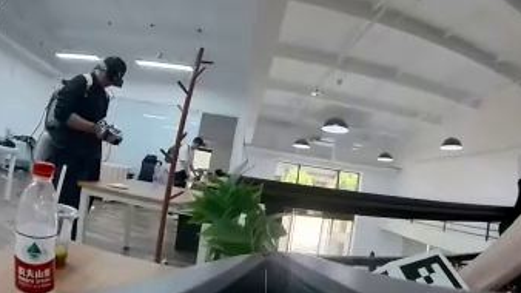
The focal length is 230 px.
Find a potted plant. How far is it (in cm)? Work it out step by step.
Pixel: (227, 208)
Opposite edges: (201, 234), (260, 205)
Apparent span = √((260 - 201)² + (234 - 205)²) = 66 px
True span ≈ 12.6 cm
Distance = focal length × true span / apparent span = 230 × 12.6 / 66 = 43.9 cm
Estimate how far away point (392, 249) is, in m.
6.710
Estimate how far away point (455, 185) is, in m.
5.185
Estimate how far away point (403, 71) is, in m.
4.797
